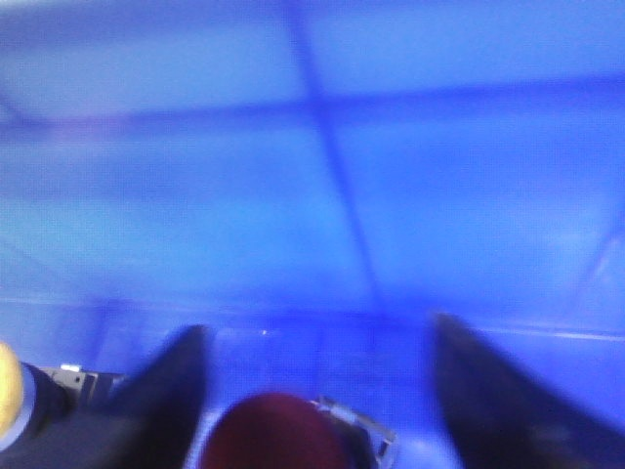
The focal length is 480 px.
**Where along the depth axis is the spot at pixel (x=450, y=406), counting from the camera?
Options: 4 inches | 2 inches | 9 inches | 1 inch**
4 inches

**Compare the spot at pixel (x=545, y=435) with the spot at pixel (x=333, y=338): which one is closer to the camera?
Options: the spot at pixel (x=545, y=435) | the spot at pixel (x=333, y=338)**
the spot at pixel (x=545, y=435)

**What's the straight distance from the spot at pixel (x=166, y=217) over to the spot at pixel (x=545, y=435)?
Options: 5 inches | 3 inches**
5 inches

**Which sits closer to the camera, the spot at pixel (x=458, y=305) or the spot at pixel (x=166, y=217), in this frame?
Options: the spot at pixel (x=458, y=305) | the spot at pixel (x=166, y=217)**
the spot at pixel (x=166, y=217)

**Between the spot at pixel (x=537, y=182) and the spot at pixel (x=579, y=353), which is further from where the shot was taken?
Options: the spot at pixel (x=537, y=182) | the spot at pixel (x=579, y=353)**
the spot at pixel (x=579, y=353)

